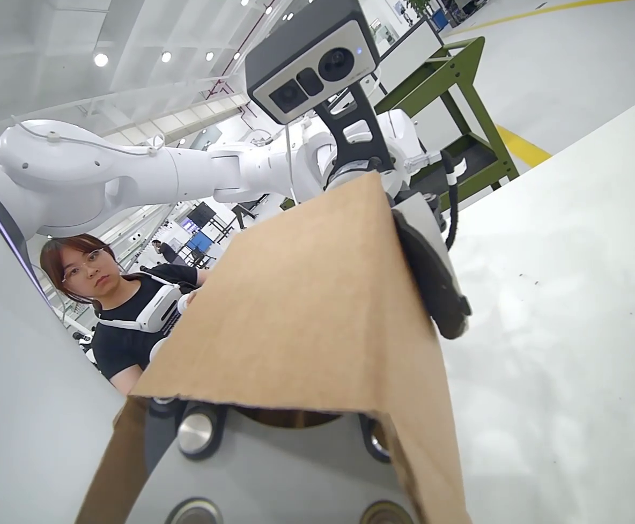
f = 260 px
* **closer one (pixel (436, 14), pixel (547, 30)):** pixel (547, 30)
* **pixel (369, 290) vs pixel (378, 164) farther:** pixel (378, 164)
* **pixel (378, 164) to pixel (506, 86) straight line:** 2.48 m
* **camera depth of pixel (506, 86):** 1.84 m
* **which farther pixel (145, 62) vs pixel (112, 488):** pixel (145, 62)
